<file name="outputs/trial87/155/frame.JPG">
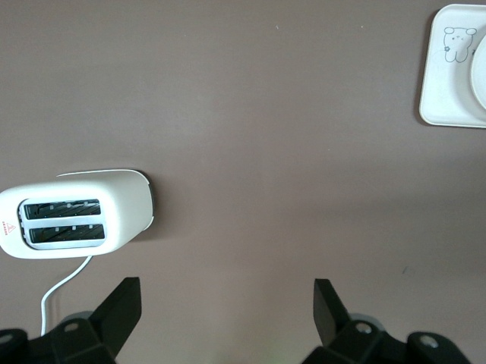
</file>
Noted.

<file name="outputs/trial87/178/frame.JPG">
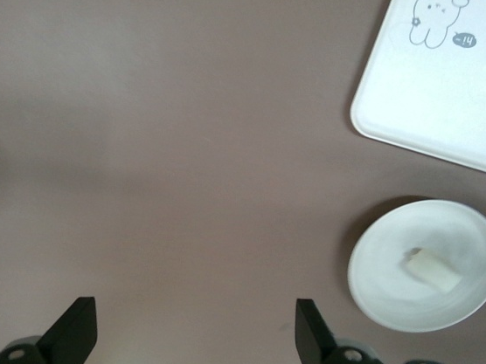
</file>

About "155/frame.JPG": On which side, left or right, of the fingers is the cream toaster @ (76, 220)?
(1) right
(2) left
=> (2)
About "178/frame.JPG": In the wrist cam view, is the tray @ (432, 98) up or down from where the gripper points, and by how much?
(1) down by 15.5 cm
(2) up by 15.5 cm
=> (2)
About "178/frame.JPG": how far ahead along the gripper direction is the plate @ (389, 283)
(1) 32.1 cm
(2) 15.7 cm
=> (1)
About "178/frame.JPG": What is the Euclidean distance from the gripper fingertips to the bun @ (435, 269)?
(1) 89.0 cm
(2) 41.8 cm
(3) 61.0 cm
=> (2)
